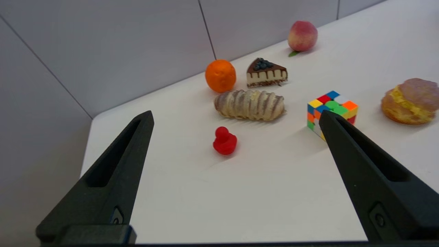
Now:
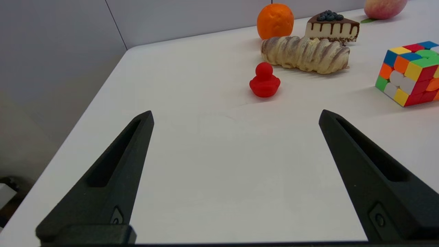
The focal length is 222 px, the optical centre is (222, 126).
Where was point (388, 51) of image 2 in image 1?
[308, 104]
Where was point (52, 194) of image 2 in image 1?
out of view
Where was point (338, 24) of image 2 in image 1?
[270, 71]
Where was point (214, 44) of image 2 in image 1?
[172, 99]
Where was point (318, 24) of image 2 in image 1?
[255, 73]
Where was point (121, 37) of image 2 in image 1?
[82, 108]
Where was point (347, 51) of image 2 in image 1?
[282, 99]
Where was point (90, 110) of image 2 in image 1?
hidden
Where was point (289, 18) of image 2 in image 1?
[231, 71]
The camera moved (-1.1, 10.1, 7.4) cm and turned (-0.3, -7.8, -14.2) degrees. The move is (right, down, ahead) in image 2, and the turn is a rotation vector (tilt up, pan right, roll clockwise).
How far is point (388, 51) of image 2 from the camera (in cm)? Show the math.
Match in image 1: (308, 104)
Lens distortion: small
Without the rotation = (308, 104) rotated by (0.3, 7.8, 14.2) degrees = (348, 128)
Shift in y = 128 − 51 = 77 px
Pixels from centre = 128 − 126 = 2 px
Depth = (focal length × move down − pixels from centre × move ahead) / shift = (222 × 10.1 − 2 × 7.4) / 77 = (2242.2 − 14.8) / 77 = 2227.4 / 77 = 28.9 cm
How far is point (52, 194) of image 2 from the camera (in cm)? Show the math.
Match in image 1: out of view, so can't triangulate
Depth ≈ 25.6 cm
